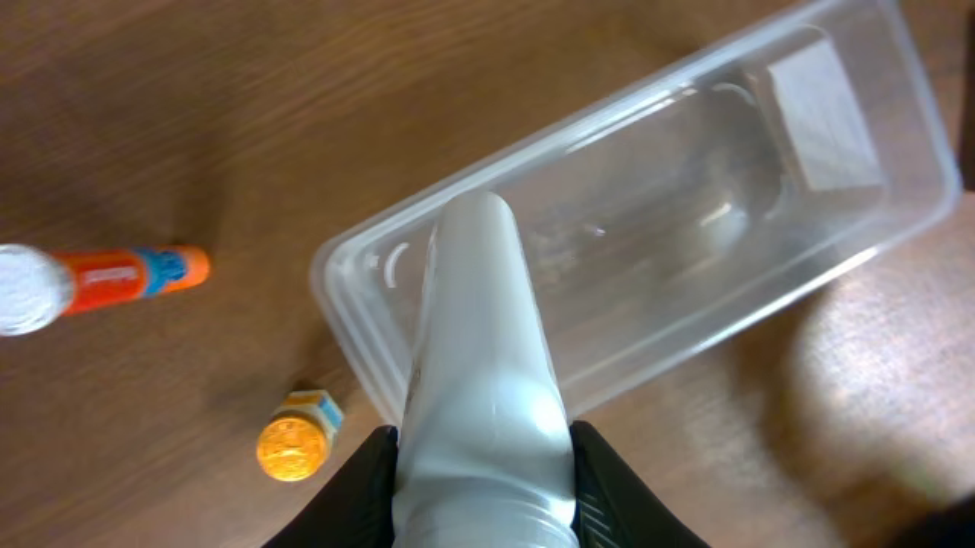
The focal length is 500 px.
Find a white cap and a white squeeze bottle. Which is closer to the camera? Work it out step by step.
White cap: pixel (35, 280), depth ≈ 18.4 cm
White squeeze bottle: pixel (485, 486), depth ≈ 7.6 cm
Depths: 7.6 < 18.4
Closer: white squeeze bottle
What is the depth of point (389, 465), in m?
0.082
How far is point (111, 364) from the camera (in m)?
0.319
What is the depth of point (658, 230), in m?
0.345
